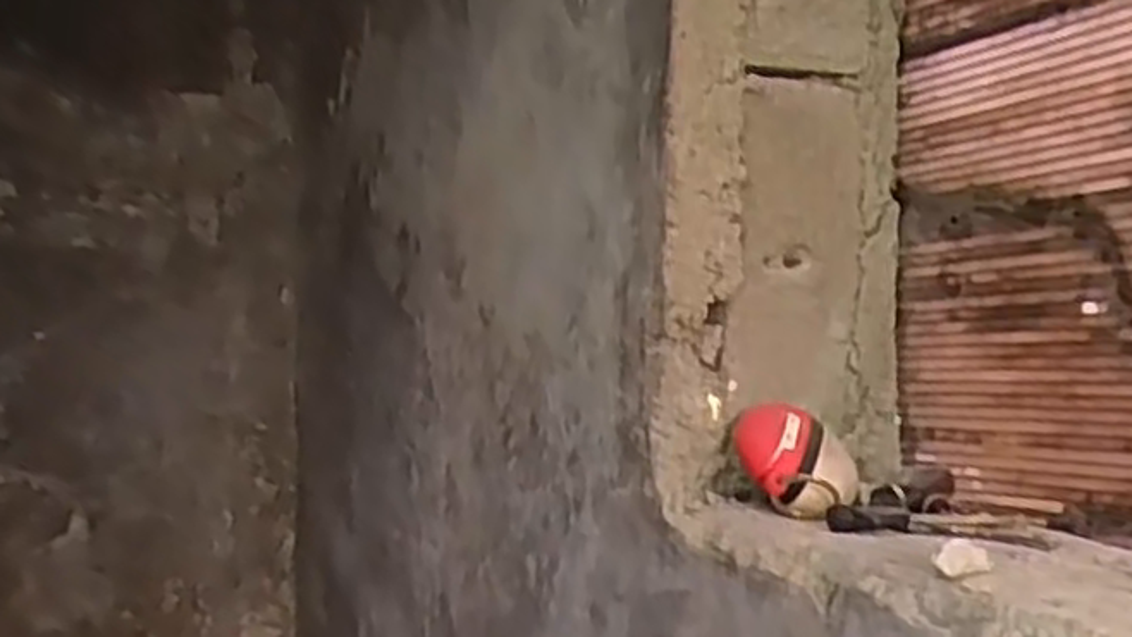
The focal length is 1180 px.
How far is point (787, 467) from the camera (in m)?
0.503
